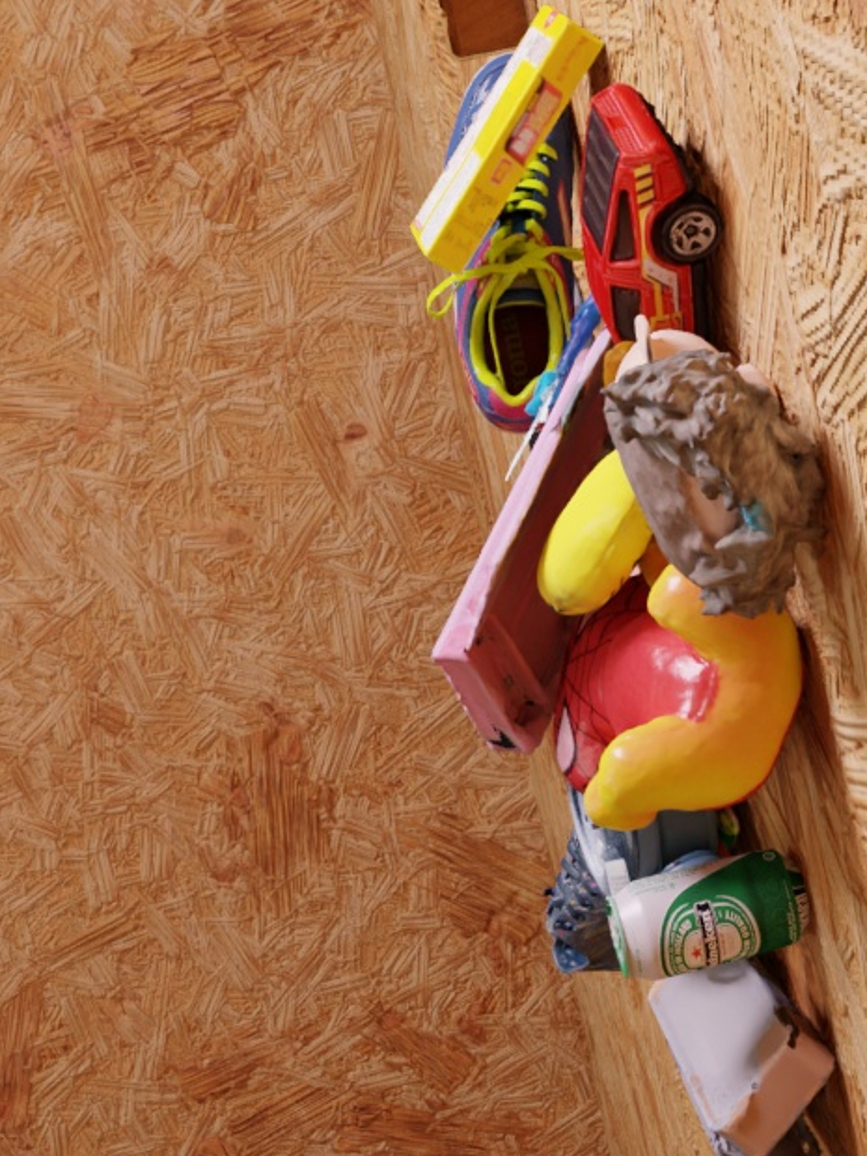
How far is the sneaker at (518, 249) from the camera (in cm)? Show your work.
Edges: (511, 54), (477, 403)
Actual span across the view ≈ 21.5 cm
Apparent span = sqrt((511 - 477)^2 + (403 - 54)^2) = 351 px
Focal length ≈ 1710 px
Depth = focal length * actual span / apparent span = 1710 * 21.5 / 351 = 104.7 cm
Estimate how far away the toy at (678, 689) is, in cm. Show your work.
Edges: (652, 547), (652, 820)
Actual span across the view ≈ 13.4 cm
Apparent span = 820 - 547 = 273 px
Depth = focal length * actual span / apparent span = 1710 * 13.4 / 273 = 83.9 cm
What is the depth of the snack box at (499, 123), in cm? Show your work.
Edges: (574, 22), (429, 256)
Actual span across the view ≈ 15.6 cm
Apparent span = sqrt((574 - 429)^2 + (256 - 22)^2) = 275 px
Depth = focal length * actual span / apparent span = 1710 * 15.6 / 275 = 97.0 cm
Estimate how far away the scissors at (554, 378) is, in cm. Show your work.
Edges: (597, 310), (505, 474)
Actual span across the view ≈ 9.6 cm
Apparent span = sqrt((597 - 505)^2 + (474 - 310)^2) = 188 px
Depth = focal length * actual span / apparent span = 1710 * 9.6 / 188 = 87.3 cm
